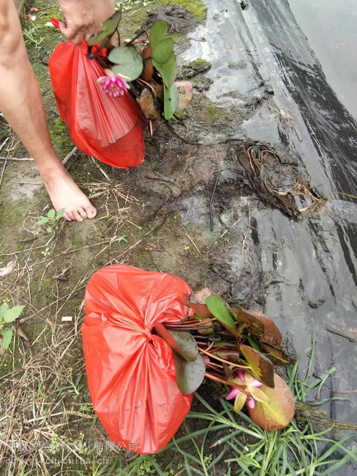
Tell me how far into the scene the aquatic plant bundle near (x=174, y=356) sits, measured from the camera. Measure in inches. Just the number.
34.7

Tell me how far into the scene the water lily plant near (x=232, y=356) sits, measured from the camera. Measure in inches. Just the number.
36.5

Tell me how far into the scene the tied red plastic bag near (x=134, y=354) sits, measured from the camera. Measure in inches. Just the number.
35.5

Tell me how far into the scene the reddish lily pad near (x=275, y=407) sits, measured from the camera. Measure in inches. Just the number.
36.3

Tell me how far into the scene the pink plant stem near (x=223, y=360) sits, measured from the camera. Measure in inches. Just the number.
36.4

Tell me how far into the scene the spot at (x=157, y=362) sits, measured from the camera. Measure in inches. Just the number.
35.6

